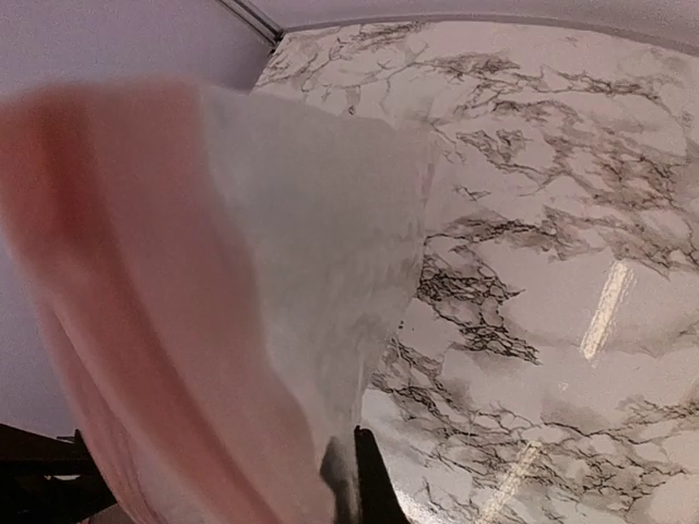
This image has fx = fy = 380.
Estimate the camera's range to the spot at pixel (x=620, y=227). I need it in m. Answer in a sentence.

The z-distance from the camera to the spot at pixel (x=620, y=227) is 0.234 m.

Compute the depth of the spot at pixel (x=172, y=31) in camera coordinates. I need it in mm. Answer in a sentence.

The spot at pixel (x=172, y=31) is at a depth of 519 mm.

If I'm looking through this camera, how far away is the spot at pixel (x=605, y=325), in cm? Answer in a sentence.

In camera coordinates, the spot at pixel (x=605, y=325) has a depth of 22.6 cm.

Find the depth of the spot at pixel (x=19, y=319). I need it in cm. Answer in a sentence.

Looking through the camera, the spot at pixel (x=19, y=319) is about 45.3 cm away.

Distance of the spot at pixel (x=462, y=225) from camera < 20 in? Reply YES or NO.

YES

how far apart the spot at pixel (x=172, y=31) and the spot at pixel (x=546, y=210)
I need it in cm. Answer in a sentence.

The Euclidean distance from the spot at pixel (x=172, y=31) to the spot at pixel (x=546, y=210) measures 62.5 cm.

